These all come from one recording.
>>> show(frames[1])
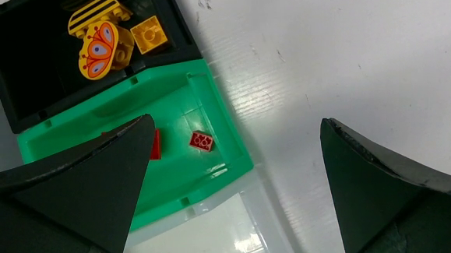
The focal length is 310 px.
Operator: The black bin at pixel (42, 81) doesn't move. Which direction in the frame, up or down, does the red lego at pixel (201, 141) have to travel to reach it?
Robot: up
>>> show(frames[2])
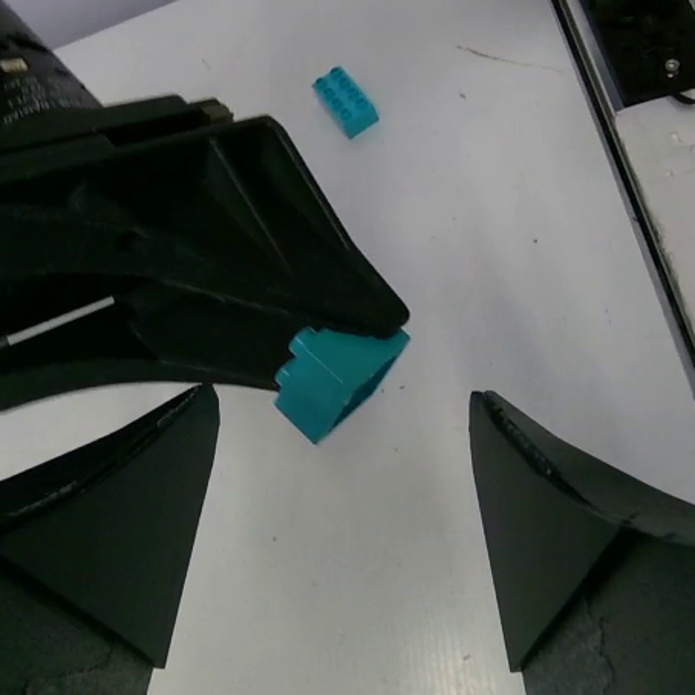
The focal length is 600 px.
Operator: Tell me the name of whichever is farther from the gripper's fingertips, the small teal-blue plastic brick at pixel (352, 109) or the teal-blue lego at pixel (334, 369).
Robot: the small teal-blue plastic brick
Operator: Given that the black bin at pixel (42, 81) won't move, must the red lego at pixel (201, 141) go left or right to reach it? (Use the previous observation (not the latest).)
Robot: left
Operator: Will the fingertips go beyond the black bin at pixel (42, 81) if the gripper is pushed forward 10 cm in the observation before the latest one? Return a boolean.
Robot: false
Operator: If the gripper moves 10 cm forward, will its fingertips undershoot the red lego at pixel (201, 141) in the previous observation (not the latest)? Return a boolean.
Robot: false
